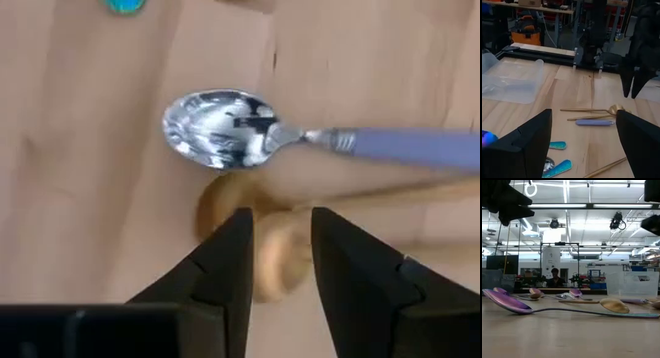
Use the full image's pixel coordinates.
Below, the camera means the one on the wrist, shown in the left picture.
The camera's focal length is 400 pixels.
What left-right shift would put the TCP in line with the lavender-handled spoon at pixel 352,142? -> 3.5 cm right
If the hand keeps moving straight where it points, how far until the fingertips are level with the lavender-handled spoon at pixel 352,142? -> 7.1 cm
